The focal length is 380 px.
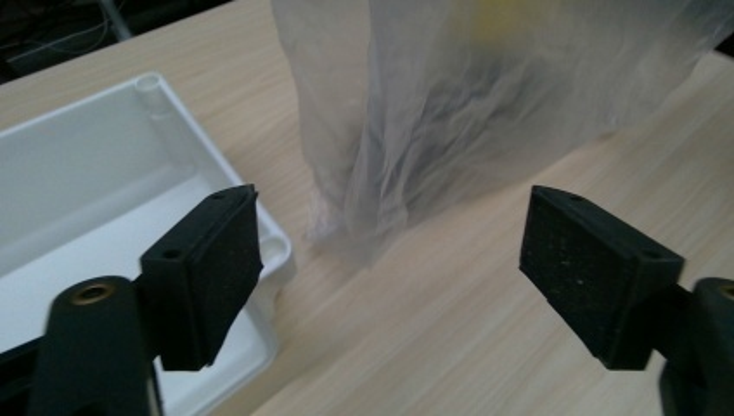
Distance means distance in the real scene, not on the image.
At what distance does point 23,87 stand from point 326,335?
1.350 ft

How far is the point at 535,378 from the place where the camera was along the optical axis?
0.230 m

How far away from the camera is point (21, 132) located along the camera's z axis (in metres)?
0.241

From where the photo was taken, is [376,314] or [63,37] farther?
[63,37]

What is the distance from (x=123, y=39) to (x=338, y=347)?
1569mm

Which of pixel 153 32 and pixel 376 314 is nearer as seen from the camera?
pixel 376 314

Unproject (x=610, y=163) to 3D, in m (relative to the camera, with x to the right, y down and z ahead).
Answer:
(0.215, -0.039, 0.330)

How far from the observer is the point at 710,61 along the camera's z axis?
412 mm

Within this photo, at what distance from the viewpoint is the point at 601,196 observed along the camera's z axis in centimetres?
30.9

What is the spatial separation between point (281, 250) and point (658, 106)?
395 millimetres

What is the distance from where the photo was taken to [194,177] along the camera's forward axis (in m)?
0.316

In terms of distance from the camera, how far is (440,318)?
0.252 m

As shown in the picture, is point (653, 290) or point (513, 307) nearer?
point (653, 290)

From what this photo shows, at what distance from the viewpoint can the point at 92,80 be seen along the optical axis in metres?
0.391

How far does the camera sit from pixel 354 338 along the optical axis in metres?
0.244

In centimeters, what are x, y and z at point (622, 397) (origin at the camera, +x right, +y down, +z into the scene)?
(15.4, 11.4, 22.5)

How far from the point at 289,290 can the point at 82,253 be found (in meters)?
0.161

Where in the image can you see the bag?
[450, 111]
